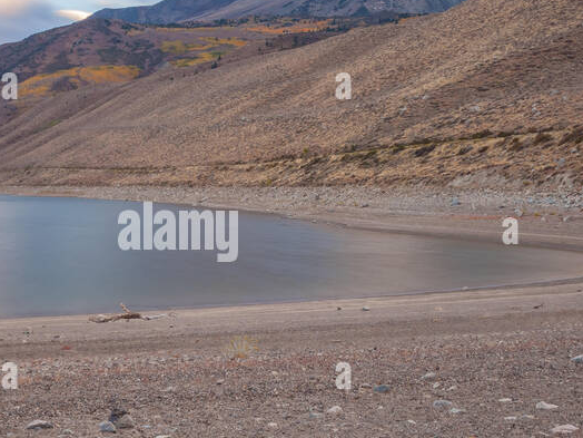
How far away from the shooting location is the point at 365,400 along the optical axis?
941 centimetres

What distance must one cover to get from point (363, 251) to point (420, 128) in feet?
136

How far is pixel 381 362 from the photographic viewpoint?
11.8m

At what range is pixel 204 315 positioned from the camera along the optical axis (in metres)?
19.2

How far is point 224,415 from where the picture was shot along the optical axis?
875 cm

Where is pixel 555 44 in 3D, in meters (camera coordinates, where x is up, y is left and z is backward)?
(17.46, -26.31, -85.69)

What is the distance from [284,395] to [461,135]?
61623 mm

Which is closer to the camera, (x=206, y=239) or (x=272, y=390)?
(x=272, y=390)

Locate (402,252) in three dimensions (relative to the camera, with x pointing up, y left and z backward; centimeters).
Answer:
(-158, -479, -3569)

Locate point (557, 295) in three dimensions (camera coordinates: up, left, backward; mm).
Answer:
(-1969, -6464, -20226)

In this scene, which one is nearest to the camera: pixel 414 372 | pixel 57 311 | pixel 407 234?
pixel 414 372

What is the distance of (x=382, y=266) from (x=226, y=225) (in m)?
25.1

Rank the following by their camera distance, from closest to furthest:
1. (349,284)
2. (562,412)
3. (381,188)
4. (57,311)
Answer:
(562,412)
(57,311)
(349,284)
(381,188)

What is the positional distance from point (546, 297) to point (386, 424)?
12.8m

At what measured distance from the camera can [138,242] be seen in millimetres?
46387

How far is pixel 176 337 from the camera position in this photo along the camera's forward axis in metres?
14.8

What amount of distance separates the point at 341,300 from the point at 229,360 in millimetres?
10609

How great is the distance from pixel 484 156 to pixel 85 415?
2170 inches

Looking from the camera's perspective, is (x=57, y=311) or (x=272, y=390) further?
(x=57, y=311)

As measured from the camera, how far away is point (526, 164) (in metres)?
55.6

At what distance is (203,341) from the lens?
1413cm

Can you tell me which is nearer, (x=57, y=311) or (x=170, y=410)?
(x=170, y=410)

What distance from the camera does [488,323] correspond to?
51.8 ft
